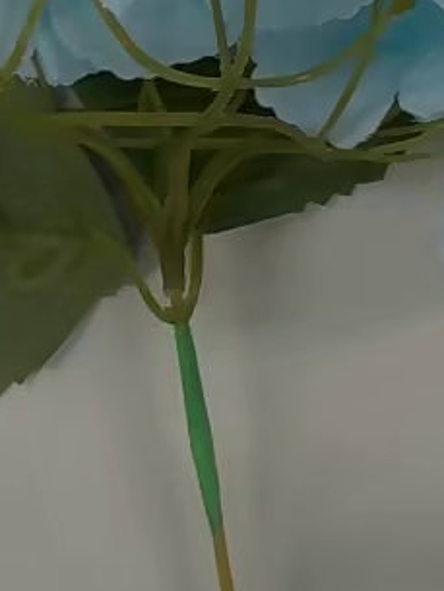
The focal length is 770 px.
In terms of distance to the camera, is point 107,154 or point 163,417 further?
point 163,417

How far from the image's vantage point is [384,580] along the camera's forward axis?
18.7 cm

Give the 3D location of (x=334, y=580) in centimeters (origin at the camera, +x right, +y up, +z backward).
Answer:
(2.6, -6.6, -18.8)

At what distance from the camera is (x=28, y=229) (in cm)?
17.3

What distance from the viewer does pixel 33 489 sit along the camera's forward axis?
19.2cm

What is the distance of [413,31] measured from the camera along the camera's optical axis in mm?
119

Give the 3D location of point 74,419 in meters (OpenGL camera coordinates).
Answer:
(-0.035, -0.029, -0.188)

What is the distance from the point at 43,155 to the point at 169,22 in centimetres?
6.0

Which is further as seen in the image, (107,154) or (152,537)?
(152,537)

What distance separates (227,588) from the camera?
0.556 ft

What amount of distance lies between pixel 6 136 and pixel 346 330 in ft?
0.289

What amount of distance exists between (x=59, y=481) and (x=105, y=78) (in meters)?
0.097

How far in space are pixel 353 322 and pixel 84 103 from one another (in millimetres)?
78

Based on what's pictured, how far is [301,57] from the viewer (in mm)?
121

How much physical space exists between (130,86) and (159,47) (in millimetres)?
37

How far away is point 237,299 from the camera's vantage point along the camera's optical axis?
178 millimetres

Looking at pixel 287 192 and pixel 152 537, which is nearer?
pixel 287 192

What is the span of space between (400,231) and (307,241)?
0.021 metres

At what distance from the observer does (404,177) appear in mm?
169

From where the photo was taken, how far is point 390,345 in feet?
0.579

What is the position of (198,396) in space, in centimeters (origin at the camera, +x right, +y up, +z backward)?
(-0.5, -1.9, -15.5)
